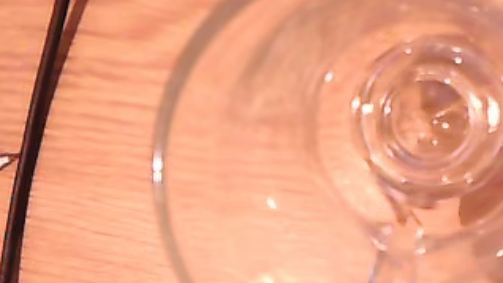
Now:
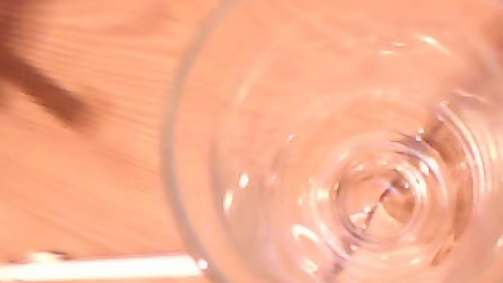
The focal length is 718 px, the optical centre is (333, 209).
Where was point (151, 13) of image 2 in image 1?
out of view
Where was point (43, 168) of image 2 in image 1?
out of view
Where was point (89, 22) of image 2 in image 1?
out of view
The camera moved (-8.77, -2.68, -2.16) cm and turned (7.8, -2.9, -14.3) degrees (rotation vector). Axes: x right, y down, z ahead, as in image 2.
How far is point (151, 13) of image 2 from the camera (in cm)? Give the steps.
In image 1: out of view, so can't triangulate
Depth ≈ 29.9 cm
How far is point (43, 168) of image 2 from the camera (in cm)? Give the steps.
In image 1: out of view, so can't triangulate
Depth ≈ 31.1 cm
